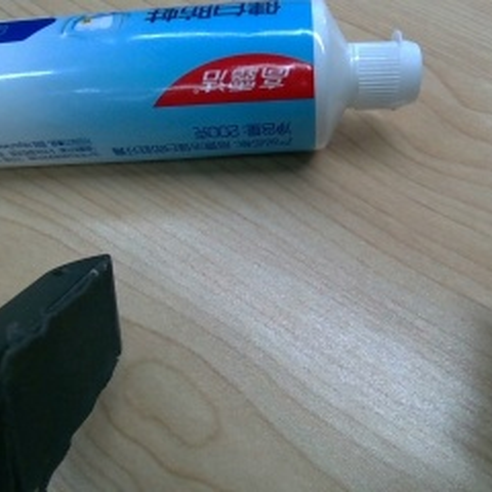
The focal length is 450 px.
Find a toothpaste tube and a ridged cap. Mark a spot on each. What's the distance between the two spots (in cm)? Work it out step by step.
Toothpaste tube: pixel (97, 87), depth ≈ 10.5 cm
Ridged cap: pixel (384, 70), depth ≈ 11.1 cm
Gap in the image plane ≈ 6.9 cm
Depth gap = 11.1 − 10.5 = 0.6 cm
Straight-line distance = √(gap in the image plane² + depth gap²) = √(6.9² + 0.6²) = 6.9 cm
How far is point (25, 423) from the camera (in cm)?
5.8
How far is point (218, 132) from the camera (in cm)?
11.0
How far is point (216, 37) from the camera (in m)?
0.102
